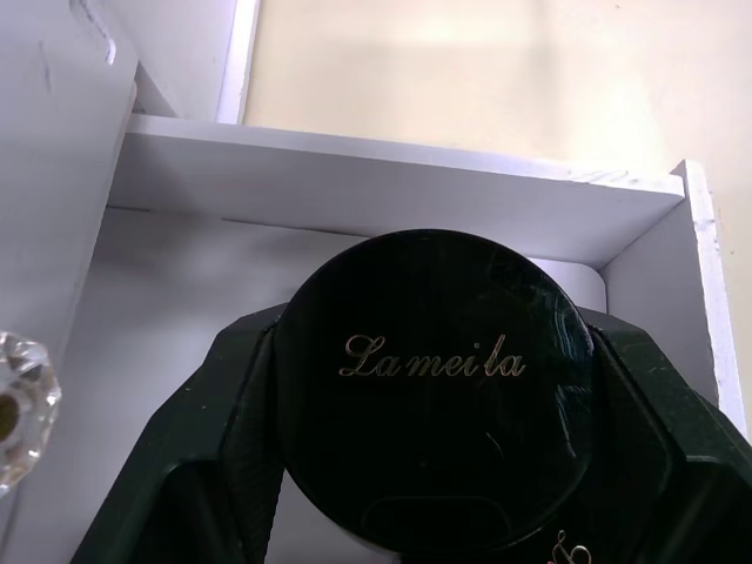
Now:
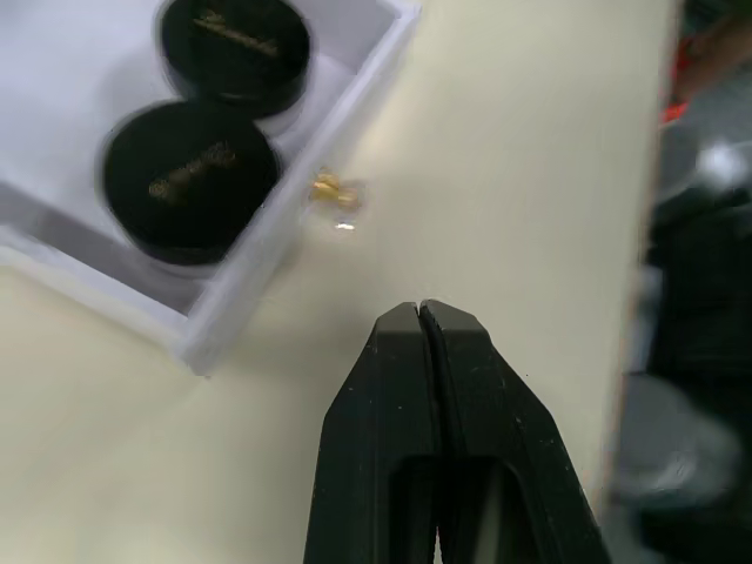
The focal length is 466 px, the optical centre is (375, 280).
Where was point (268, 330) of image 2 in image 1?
out of view
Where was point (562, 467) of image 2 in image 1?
on the gripper
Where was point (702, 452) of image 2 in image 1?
out of view
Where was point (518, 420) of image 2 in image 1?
on the gripper
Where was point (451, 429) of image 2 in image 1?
on the gripper
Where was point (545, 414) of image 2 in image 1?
on the gripper
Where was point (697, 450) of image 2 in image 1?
out of view
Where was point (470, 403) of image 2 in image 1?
on the gripper
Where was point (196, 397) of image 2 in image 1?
out of view
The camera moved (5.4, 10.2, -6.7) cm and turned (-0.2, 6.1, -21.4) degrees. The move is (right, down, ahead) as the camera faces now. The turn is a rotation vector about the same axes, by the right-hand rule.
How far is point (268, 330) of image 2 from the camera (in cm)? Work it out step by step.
In image 1: out of view, so can't triangulate
Estimated depth ~ 16.1 cm
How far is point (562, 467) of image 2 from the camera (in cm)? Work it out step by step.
In image 1: it moves with the camera, so can't triangulate
Estimated depth ~ 5.8 cm
